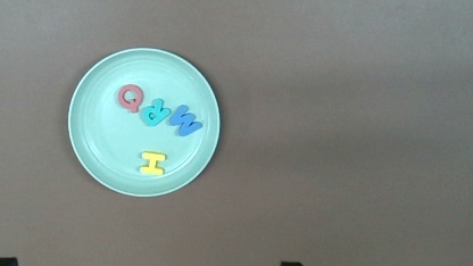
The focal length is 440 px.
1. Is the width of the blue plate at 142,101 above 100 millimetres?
yes
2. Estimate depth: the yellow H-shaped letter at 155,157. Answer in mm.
608
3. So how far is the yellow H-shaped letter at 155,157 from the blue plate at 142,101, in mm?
79
